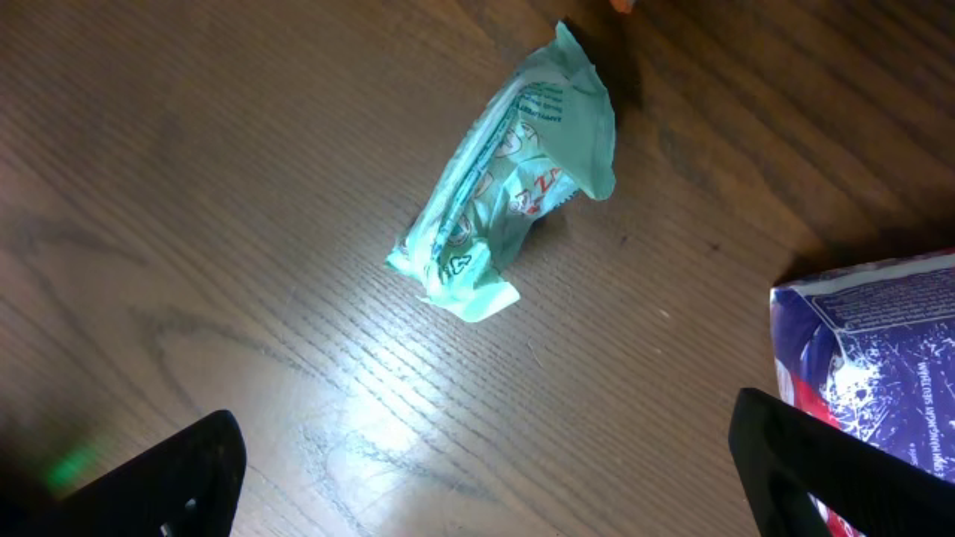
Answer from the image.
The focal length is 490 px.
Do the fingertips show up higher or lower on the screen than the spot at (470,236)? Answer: The fingertips are lower in the image.
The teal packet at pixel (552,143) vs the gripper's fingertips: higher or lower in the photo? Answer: In the photo, the teal packet at pixel (552,143) appears higher than the gripper's fingertips.
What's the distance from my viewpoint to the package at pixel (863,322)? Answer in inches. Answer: The package at pixel (863,322) is at a depth of 6.3 inches.
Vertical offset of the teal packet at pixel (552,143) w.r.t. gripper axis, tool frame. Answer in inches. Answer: In the tool frame, the up-or-down offset from the tool line to the teal packet at pixel (552,143) is 1.6 inches up.
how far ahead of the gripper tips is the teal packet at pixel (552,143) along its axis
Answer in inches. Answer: Only counting the approach direction, the teal packet at pixel (552,143) is forward of the fingertip plane by 3.6 inches.
